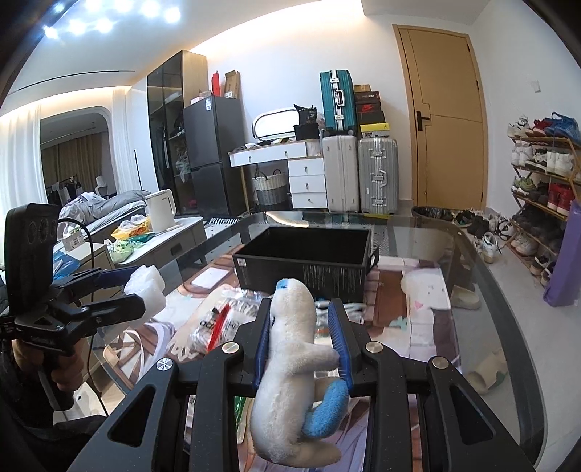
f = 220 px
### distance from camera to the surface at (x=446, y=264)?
0.357 m.

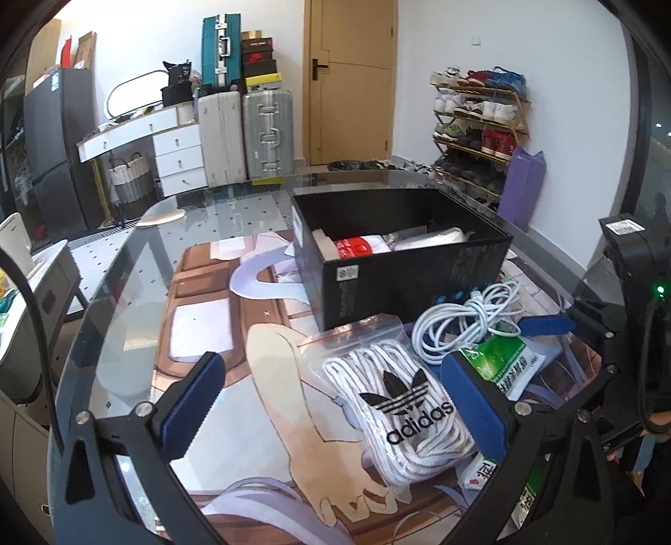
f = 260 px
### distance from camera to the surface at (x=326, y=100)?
1.935 m.

